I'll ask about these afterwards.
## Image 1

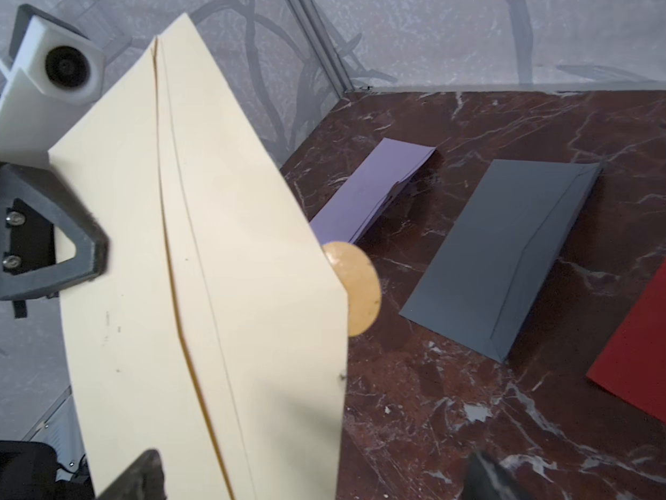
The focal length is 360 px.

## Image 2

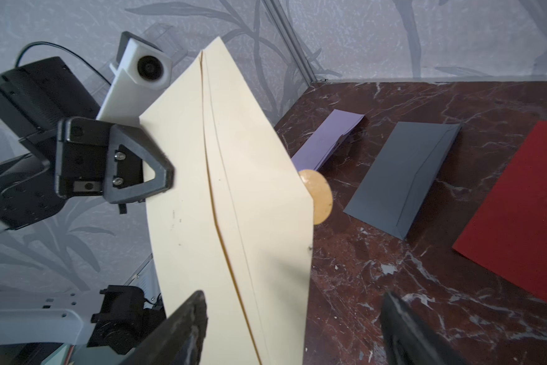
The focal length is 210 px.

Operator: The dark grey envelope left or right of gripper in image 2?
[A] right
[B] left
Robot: A
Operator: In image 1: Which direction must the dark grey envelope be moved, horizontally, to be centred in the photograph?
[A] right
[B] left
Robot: B
